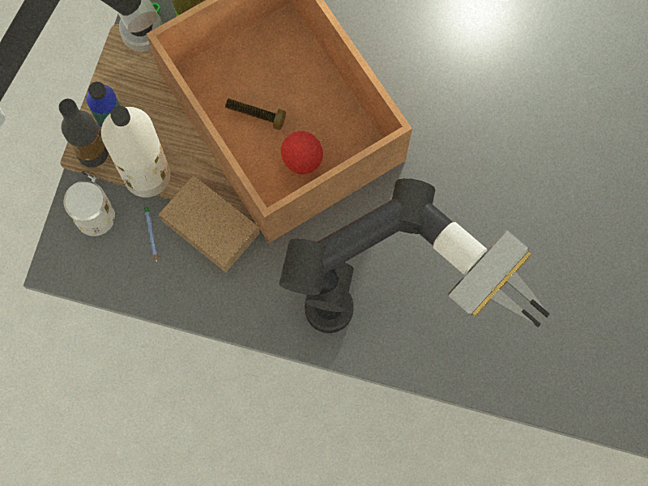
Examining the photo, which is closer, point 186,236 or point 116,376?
point 186,236

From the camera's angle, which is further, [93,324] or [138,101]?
[93,324]

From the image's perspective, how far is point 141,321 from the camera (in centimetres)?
309.6

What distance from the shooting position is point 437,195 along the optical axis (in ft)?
7.407

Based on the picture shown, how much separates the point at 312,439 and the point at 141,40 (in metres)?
1.173

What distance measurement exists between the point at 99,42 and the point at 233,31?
1.077 metres

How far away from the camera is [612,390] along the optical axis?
2.164 metres

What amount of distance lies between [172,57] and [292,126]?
258 mm

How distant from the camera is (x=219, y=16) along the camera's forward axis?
87.81 inches

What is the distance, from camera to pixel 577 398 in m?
2.160

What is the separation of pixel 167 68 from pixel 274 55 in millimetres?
254

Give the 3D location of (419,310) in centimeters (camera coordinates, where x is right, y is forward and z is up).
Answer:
(17.2, 220.1, -12.2)

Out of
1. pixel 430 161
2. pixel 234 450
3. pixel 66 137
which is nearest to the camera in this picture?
pixel 66 137

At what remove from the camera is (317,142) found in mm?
2213

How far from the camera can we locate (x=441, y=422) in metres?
3.030

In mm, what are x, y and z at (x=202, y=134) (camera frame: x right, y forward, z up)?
(-221, 2222, 199)

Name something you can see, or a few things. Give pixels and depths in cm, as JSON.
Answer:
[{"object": "box", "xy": [209, 223], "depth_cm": 219.0}, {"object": "bottle", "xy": [136, 151], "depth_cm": 202.6}]

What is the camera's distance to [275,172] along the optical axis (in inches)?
89.09
